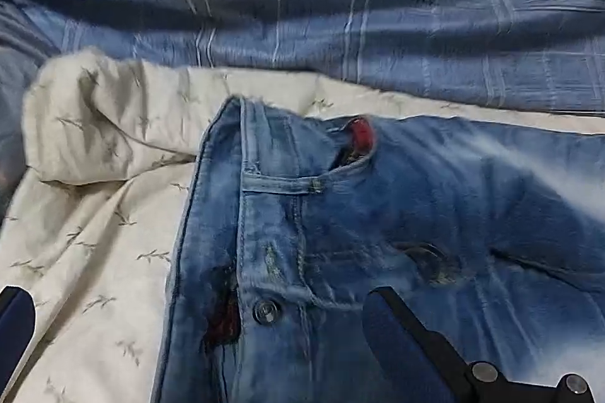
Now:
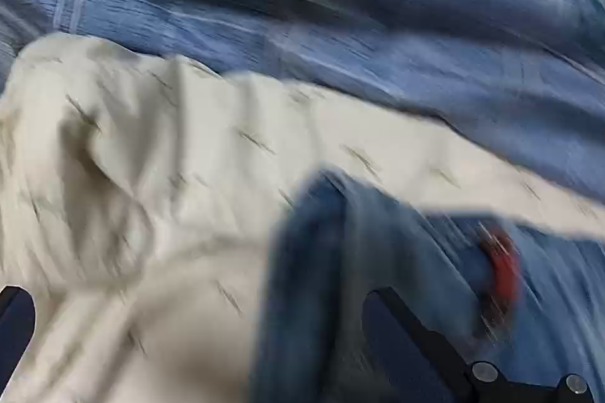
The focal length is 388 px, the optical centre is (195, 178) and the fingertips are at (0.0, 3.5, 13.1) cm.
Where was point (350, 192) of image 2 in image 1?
[243, 104]
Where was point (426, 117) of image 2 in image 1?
[302, 70]
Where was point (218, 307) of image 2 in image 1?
[175, 194]
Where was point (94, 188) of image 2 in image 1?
[96, 122]
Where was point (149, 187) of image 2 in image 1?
[128, 121]
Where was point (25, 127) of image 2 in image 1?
[56, 86]
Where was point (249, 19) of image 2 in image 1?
[182, 34]
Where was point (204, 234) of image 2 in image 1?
[163, 149]
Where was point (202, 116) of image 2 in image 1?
[158, 87]
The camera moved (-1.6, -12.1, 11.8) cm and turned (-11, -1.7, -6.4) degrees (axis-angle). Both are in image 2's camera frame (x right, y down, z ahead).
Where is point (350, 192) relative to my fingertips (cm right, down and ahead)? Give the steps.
In image 1: (243, 104)
Lens distortion: small
With the camera's turn undone = (243, 104) rotated by (11, 1.7, 6.4) degrees = (271, 29)
Shift in y = 29 - 192 = -163 px
Pixels from centre = 29 - 178 = -149 px
Depth = (focal length * move down - pixels from centre * move ahead) / shift = (388 * (-12.1) - (-149) * 11.8) / (-163) = (-4694.8 - (-1758.2)) / (-163) = -2936.6 / (-163) = 18.0 cm
Right of the camera: about 7.6 cm
Down from the camera: about 0.7 cm
Offset = (right, down, depth) - fingertips = (7.6, 0.7, 18.0) - (0.0, 3.5, 13.1) = (7.6, -2.8, 4.9) cm
Is that point where the fingertips would close? no
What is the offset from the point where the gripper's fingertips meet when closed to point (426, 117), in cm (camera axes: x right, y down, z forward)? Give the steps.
In image 1: (302, 70)
Lens distortion: large, but it has little effect on this depth
With the camera's turn undone = (302, 70) rotated by (11, 1.7, 6.4) degrees = (340, -2)
Shift in y = -2 - 117 = -119 px
Pixels from centre = -2 - 178 = -180 px
Depth = (focal length * move down - pixels from centre * move ahead) / shift = (388 * (-12.1) - (-180) * 11.8) / (-119) = (-4694.8 - (-2124)) / (-119) = -2570.8 / (-119) = 21.6 cm
Right of the camera: about 14.9 cm
Down from the camera: about -3.9 cm
Offset = (right, down, depth) - fingertips = (14.9, -3.9, 21.6) - (0.0, 3.5, 13.1) = (14.9, -7.4, 8.5) cm
Is that point where the fingertips would close? no
